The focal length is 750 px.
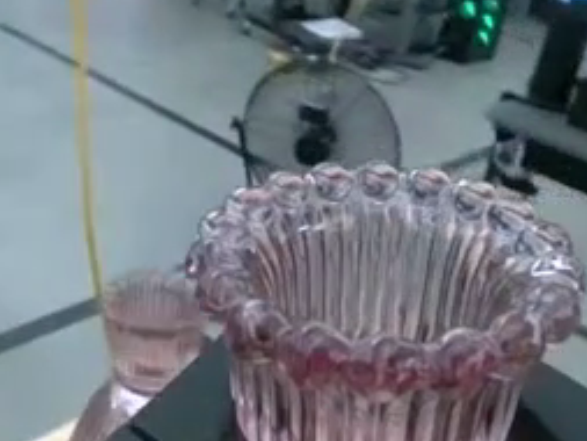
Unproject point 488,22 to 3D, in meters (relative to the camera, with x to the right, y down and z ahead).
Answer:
(1.281, -1.307, 4.964)

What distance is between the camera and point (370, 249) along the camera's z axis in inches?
3.74

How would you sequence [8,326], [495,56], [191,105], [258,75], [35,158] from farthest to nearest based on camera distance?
[495,56] → [258,75] → [191,105] → [35,158] → [8,326]

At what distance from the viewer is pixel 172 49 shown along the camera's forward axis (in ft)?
13.909

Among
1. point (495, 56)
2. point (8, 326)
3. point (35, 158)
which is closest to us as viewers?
point (8, 326)

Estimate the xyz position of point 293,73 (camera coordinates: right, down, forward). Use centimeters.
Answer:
(-0.1, -48.7, 248.7)

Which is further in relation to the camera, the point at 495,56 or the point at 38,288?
the point at 495,56

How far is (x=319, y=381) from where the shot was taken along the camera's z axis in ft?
0.230

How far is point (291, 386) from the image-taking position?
72mm

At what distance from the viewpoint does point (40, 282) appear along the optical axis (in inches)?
83.73

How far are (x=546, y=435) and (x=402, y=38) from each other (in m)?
4.783

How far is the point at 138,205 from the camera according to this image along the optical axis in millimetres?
2631

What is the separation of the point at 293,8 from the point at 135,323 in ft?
15.288

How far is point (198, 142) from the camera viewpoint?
10.530 ft

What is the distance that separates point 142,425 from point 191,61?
4.176m

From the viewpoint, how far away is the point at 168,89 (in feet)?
11.983

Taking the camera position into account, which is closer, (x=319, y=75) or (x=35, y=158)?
(x=319, y=75)

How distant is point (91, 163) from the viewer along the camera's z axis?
2871mm

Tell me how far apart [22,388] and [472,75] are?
3.860 m

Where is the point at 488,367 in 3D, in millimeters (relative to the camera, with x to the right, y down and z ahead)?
(18, 13, 69)

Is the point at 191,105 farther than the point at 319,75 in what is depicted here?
Yes

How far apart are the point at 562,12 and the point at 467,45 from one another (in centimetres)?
446.8

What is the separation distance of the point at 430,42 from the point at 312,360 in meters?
5.160
